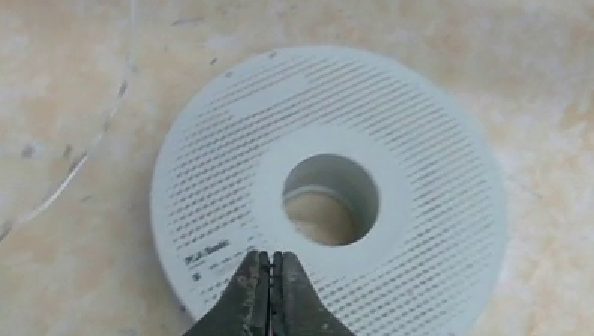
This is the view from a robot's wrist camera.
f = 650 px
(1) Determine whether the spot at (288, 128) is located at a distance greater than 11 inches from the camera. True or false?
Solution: true
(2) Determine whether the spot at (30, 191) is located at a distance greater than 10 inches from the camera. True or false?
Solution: true
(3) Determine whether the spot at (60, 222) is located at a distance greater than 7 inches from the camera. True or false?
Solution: true
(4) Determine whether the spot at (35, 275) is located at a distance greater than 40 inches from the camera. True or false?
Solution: false
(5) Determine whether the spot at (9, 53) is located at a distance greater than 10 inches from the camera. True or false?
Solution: true
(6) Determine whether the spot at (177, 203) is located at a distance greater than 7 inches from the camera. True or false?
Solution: true
